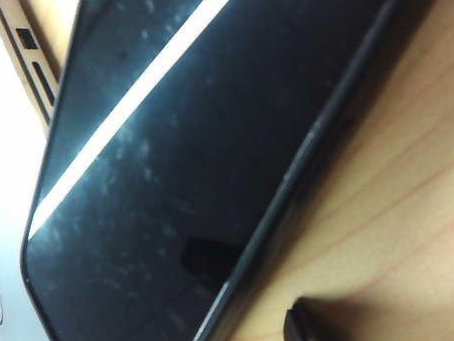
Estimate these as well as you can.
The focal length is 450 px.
(1) The gripper should point straight at the black phone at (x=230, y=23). How far must it move in each in-plane direction? Tell me briefly.
Solution: You'd go 1.9 cm right and 5.6 cm up.
(2) How far in front of the end effector tip, along its axis, is the black phone? Tell me briefly.
Solution: 2.6 cm in the pointing direction.
